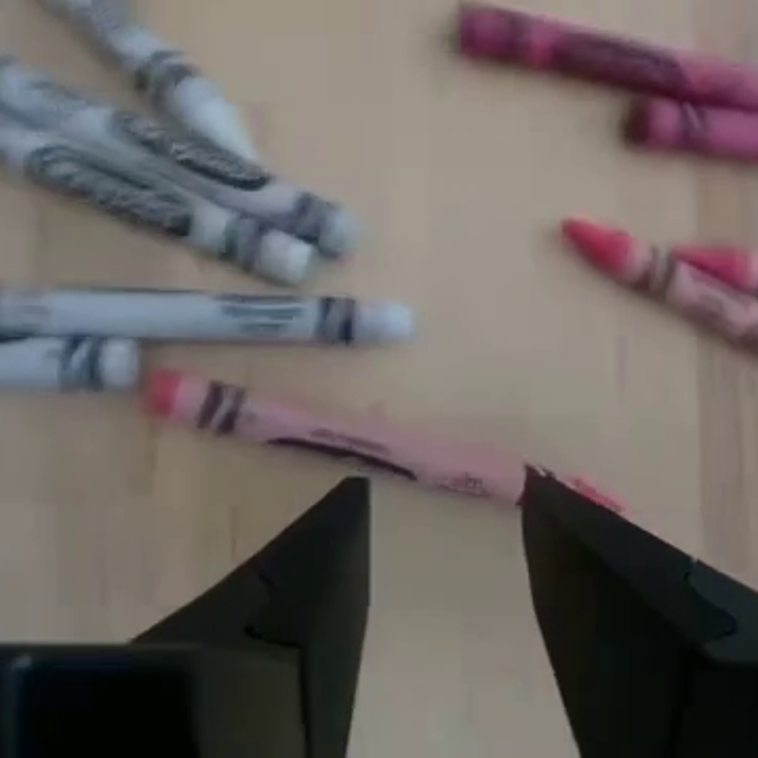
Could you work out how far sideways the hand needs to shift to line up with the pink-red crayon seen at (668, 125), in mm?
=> right by 45 mm
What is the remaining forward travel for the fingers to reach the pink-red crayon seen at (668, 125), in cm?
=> 4.9 cm
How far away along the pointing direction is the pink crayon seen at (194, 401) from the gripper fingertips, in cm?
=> 1.6 cm
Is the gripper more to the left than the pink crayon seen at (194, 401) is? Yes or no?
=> no
